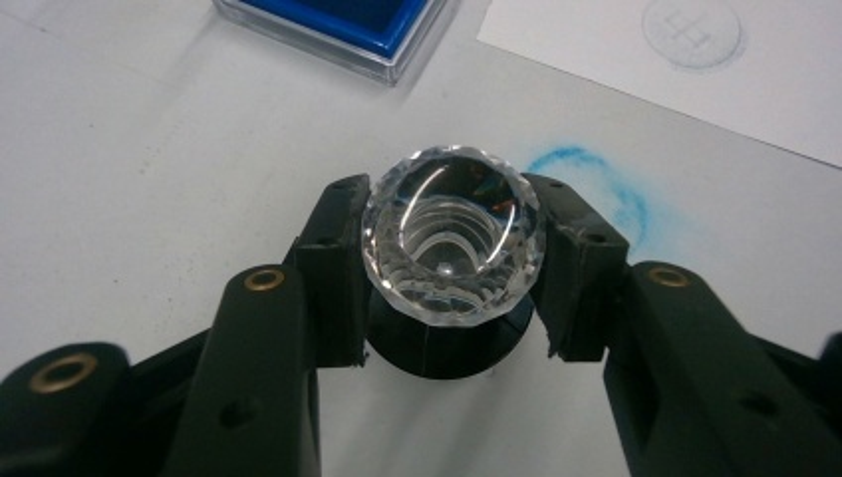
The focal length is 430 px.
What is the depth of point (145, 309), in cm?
14.9
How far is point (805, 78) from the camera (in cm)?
17.2
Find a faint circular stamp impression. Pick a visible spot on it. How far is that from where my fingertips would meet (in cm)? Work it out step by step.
Where the fingertips would meet: pixel (440, 220), depth ≈ 10.8 cm
Faint circular stamp impression: pixel (694, 34), depth ≈ 17.9 cm
Forward = object depth − fingertip depth = 17.9 − 10.8 = 7.1 cm
Right of the fingertips ≈ 10.9 cm
Down from the fingertips ≈ -8.1 cm
Straight-line distance = √(forward² + right² + down²) = √(7.1² + 10.9² + (-8.1)²) = 15.3 cm
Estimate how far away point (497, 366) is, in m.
0.141
